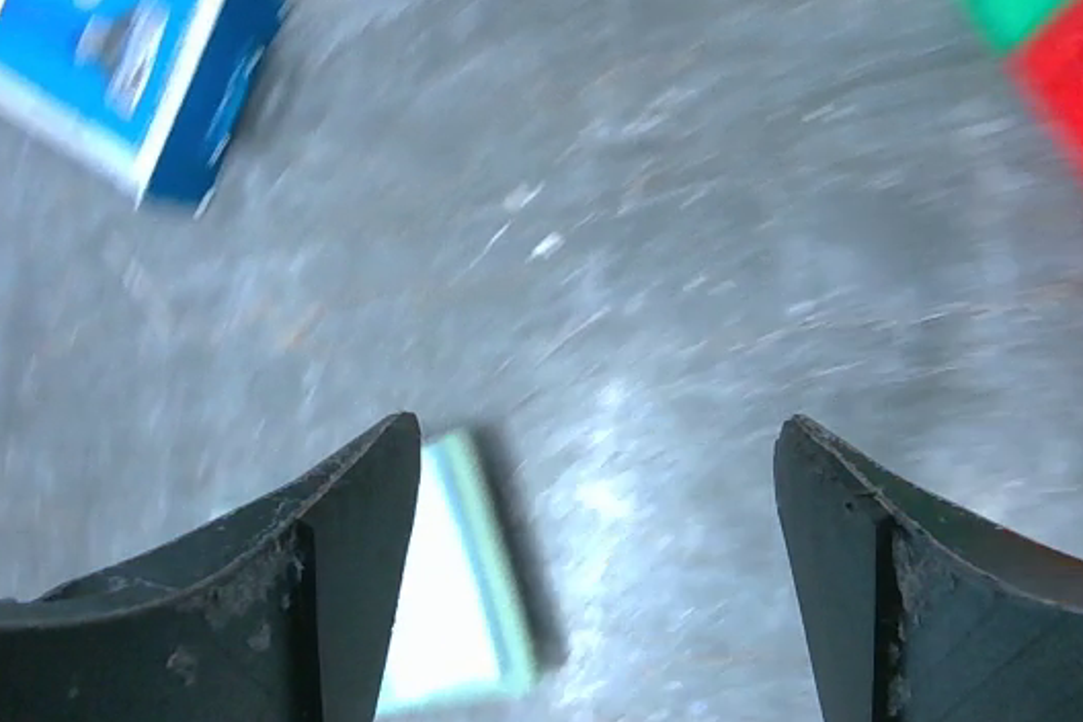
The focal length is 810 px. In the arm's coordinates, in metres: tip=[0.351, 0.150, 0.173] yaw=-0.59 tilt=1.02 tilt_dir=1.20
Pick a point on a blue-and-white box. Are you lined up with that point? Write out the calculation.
Blue-and-white box: at (113, 29)
Spot straight below the gripper: (745, 424)
Gap right in the picture ≈ -0.292 m
Gap up in the picture ≈ 0.192 m
Picture right, in the arm's axes = (cos(yaw), sin(yaw)) = (cos(-0.59), sin(-0.59)) = (0.831, -0.556)
Picture up, in the arm's axes = (-sin(yaw), cos(yaw)) = (0.556, 0.831)
Move = gap right × picture right + gap up × picture up = -0.292 × (0.831, -0.556) + 0.192 × (0.556, 0.831) = (-0.136, 0.322) m
Target = tip + move = (0.351, 0.150) + (-0.136, 0.322) = (0.215, 0.472) m
Length of the move = √((-0.136)² + 0.322²) = 0.350 m
Lined up (within 0.02 m)? 0.350 ≥ 0.02, so no
